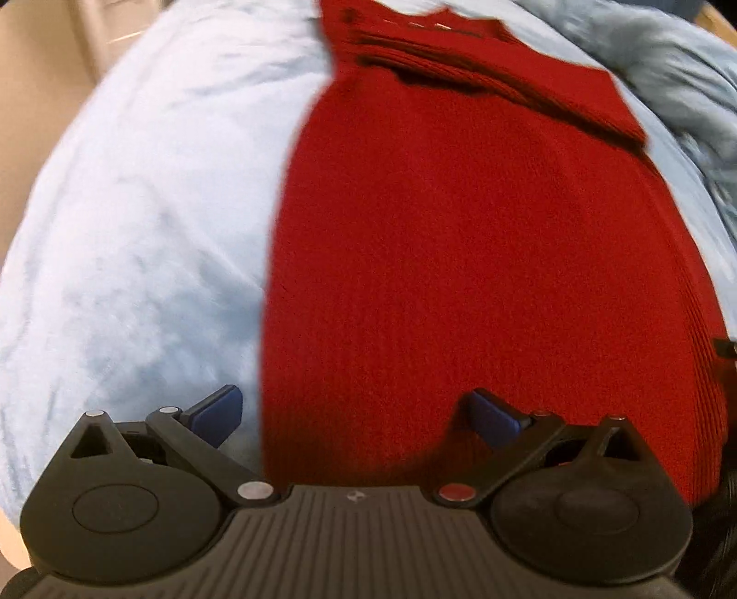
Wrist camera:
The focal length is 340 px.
What is the distance between the camera and the light blue bed cover near (138, 220)? Tell me briefly.
=> 17.3 cm from the camera.
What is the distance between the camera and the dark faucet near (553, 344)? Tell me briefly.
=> I can't see the dark faucet here.
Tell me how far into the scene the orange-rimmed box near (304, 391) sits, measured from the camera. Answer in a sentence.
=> I don't see the orange-rimmed box anywhere in the frame.
Locate a red knitted garment and estimate the distance from the camera (centimetres).
=> (483, 257), 18.8 cm
